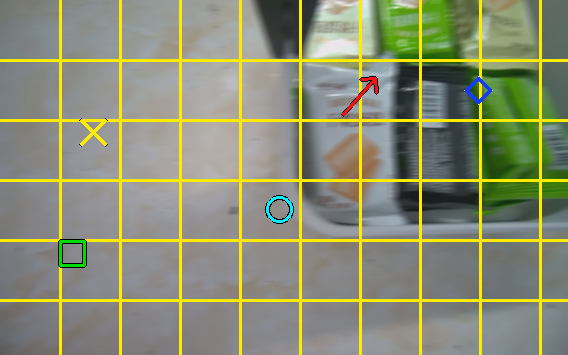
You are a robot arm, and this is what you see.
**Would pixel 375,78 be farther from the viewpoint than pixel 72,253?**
Nope.

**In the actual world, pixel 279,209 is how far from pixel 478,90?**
14.5cm.

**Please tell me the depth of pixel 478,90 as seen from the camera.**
12.2cm.

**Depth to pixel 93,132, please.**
16.2cm.

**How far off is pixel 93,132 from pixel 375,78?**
21.7cm.

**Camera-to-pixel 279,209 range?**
14.8cm.

